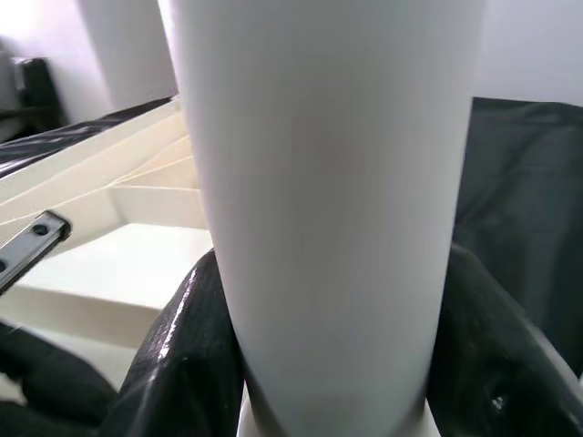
range to the spot at pixel (163, 331): 2 in
closer one (the spot at pixel (499, 174), the spot at pixel (257, 391)): the spot at pixel (257, 391)
the spot at pixel (509, 233) distance from viewpoint: 10 in
the spot at pixel (247, 242) camera distance: 2 in
